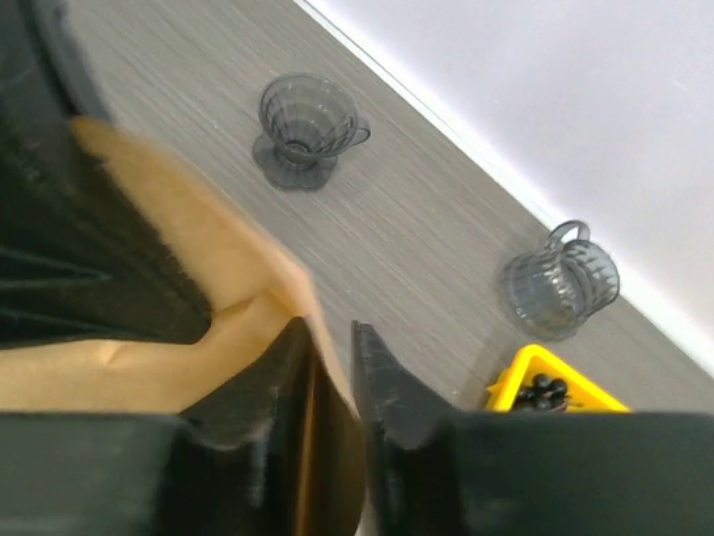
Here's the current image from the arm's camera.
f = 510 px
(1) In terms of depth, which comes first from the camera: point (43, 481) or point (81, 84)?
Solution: point (43, 481)
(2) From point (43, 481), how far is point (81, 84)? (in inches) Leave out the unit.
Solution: 3.5
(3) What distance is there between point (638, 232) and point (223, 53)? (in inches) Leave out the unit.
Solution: 21.9
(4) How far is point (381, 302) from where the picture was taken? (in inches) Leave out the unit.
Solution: 22.0
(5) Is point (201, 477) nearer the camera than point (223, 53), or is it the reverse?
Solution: point (201, 477)
